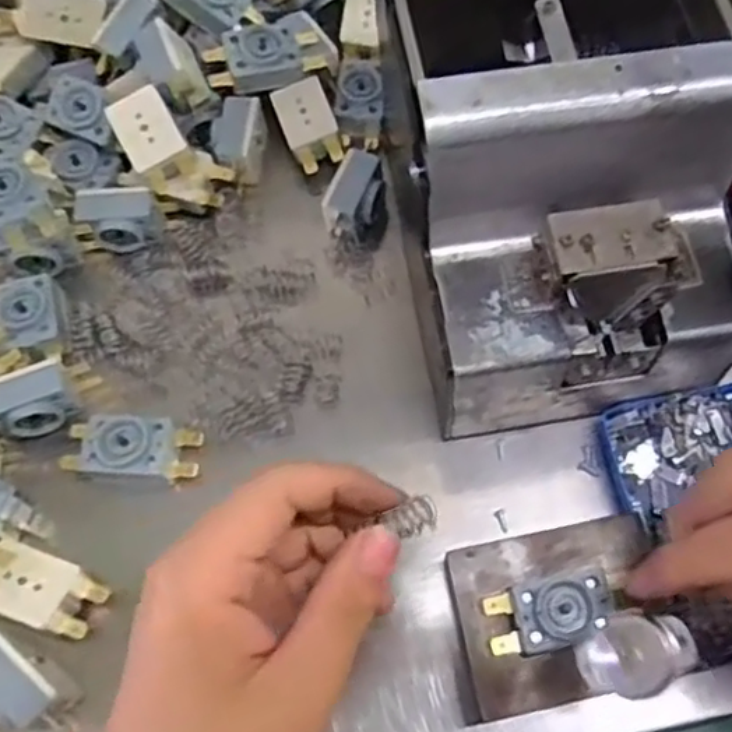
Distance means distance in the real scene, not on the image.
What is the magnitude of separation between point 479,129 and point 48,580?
0.795ft

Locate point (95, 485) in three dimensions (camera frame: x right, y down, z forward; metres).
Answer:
(-0.119, 0.053, 0.373)

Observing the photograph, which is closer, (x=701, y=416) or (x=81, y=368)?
(x=701, y=416)

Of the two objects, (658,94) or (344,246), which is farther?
(344,246)

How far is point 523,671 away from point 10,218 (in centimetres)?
30.0

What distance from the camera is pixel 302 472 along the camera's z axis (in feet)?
0.865

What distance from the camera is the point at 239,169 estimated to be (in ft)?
1.368

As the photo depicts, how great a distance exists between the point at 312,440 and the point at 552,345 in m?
0.141

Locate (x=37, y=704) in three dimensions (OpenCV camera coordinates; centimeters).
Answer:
(-12.0, 12.5, 31.1)

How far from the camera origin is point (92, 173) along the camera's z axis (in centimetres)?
42.5

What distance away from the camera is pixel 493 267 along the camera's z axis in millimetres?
311

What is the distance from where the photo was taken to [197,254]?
1.349 feet

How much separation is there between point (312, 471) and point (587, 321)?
4.62 inches

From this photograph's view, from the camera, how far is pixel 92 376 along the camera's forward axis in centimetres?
39.5

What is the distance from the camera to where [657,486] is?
34.6 cm

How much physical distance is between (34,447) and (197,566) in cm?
16.4

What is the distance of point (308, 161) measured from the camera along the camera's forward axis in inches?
16.78

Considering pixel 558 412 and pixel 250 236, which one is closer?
pixel 558 412

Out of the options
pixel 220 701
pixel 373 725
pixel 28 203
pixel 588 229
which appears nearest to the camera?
pixel 220 701

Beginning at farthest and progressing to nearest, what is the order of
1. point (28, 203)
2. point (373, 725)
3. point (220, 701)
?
point (28, 203)
point (373, 725)
point (220, 701)

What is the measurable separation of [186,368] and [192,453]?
42mm

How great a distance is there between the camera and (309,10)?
0.445 meters

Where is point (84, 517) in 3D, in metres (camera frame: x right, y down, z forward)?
(-0.124, 0.068, 0.374)
